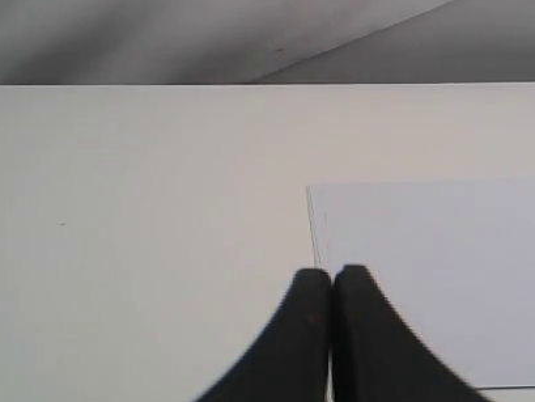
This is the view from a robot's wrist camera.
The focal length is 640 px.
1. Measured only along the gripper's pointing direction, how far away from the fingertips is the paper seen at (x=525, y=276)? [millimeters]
~303 mm
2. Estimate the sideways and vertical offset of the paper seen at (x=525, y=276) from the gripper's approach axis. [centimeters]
Right: 14.0 cm and down: 16.3 cm
